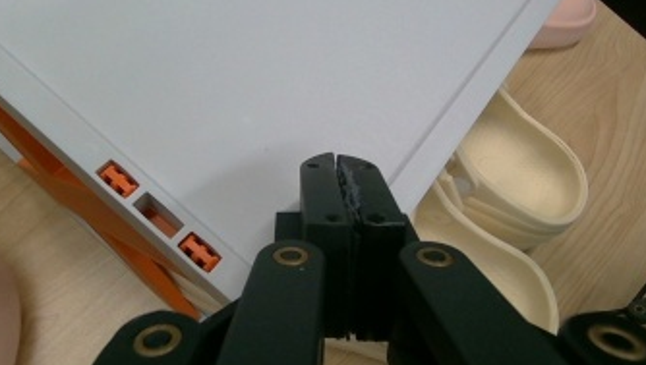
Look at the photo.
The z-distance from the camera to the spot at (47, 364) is 0.22 m.
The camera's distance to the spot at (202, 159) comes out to 0.11 m.
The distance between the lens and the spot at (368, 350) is 0.26 m.
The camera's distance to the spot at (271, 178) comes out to 0.10 m.
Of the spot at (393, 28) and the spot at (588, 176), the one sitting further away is the spot at (588, 176).
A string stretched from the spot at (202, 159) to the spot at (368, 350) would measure 0.20 m.
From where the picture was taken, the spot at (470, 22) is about 0.15 m away.
